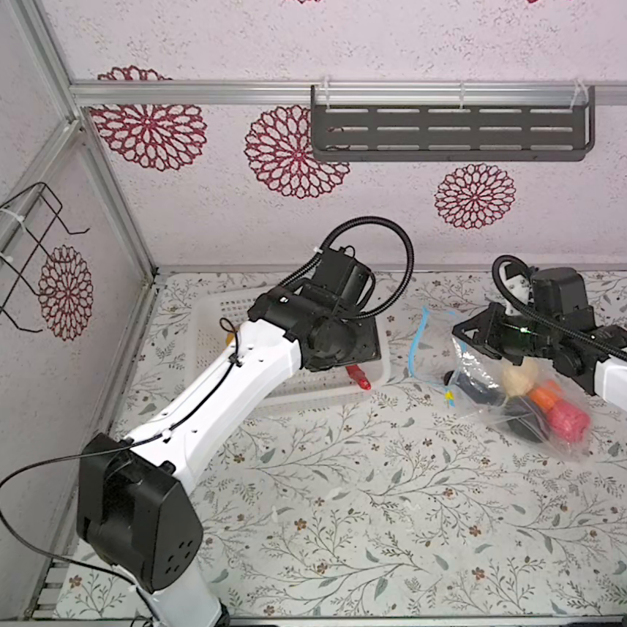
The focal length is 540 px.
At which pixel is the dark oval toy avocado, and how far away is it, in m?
(529, 429), 0.882 m
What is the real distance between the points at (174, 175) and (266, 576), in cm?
76.8
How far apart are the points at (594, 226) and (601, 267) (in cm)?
10.9
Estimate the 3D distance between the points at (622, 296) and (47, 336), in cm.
112.9
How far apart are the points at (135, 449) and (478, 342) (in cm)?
46.3
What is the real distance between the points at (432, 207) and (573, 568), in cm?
73.0
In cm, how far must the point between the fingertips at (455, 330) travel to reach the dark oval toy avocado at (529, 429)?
20.4
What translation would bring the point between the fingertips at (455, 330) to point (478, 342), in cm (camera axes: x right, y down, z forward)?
1.9, 1.6, -10.3
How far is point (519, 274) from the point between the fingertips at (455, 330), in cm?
13.6
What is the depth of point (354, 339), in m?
0.738
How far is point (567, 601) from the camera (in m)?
0.801
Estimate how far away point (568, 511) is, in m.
0.885
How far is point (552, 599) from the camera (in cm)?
80.4
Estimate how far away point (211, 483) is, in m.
0.919
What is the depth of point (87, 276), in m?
1.041
